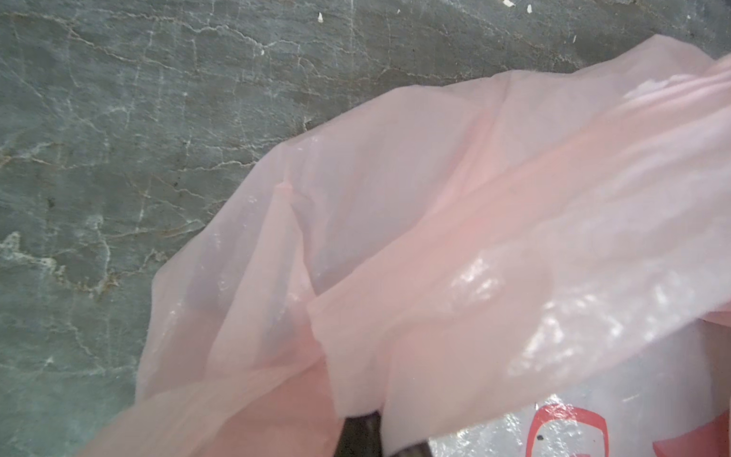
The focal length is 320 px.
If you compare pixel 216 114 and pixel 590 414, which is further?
pixel 590 414

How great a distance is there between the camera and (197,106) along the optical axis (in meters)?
0.137

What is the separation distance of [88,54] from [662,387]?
0.312 meters

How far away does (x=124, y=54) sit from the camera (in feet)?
0.434

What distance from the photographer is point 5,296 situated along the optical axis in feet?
0.400

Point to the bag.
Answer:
(471, 225)

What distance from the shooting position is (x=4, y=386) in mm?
121

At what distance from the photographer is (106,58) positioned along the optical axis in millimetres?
131

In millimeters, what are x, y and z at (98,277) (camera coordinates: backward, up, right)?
(-127, -16, -99)

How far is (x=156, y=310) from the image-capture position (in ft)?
0.425

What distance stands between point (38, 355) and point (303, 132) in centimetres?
12.1

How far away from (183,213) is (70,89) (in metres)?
0.062

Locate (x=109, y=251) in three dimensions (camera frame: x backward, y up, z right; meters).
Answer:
(-0.128, -0.007, -0.096)

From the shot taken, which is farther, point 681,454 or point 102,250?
point 681,454

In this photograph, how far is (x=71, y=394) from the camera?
0.407ft

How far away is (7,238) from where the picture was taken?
0.402 ft

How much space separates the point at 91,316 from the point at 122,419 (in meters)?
0.036

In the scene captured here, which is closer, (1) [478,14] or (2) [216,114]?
(2) [216,114]

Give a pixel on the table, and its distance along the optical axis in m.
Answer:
(75,126), 0.128 m
